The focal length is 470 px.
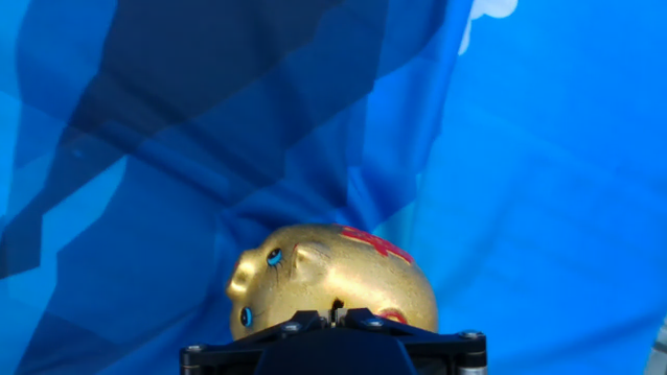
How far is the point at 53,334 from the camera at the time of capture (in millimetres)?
378

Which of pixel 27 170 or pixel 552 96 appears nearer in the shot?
pixel 27 170

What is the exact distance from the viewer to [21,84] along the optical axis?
0.38 metres

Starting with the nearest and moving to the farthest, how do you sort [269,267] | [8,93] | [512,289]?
1. [269,267]
2. [8,93]
3. [512,289]

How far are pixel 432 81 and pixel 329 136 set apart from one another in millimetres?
107

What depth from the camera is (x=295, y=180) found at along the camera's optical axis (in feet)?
1.35

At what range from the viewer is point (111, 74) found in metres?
0.39

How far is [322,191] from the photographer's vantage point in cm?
41.7

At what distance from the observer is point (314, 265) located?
31.1 cm

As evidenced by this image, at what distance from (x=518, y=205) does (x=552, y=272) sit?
74 millimetres

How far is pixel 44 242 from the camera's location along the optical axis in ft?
1.25

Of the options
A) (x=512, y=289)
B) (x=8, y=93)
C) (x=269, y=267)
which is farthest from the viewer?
(x=512, y=289)

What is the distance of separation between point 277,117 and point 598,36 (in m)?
0.33

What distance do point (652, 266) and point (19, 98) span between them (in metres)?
0.60

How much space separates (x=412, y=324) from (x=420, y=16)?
0.909 ft

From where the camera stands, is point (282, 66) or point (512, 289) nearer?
point (282, 66)

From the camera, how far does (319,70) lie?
420mm

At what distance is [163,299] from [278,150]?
157 mm

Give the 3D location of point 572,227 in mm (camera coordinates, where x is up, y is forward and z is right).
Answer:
(-39, 461, 233)

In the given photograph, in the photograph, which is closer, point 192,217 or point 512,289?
point 192,217

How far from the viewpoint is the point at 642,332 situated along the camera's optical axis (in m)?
0.47

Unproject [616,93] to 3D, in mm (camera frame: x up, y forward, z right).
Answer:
(94, 471, 282)

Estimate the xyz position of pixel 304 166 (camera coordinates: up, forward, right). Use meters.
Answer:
(0.018, 0.415, -0.025)
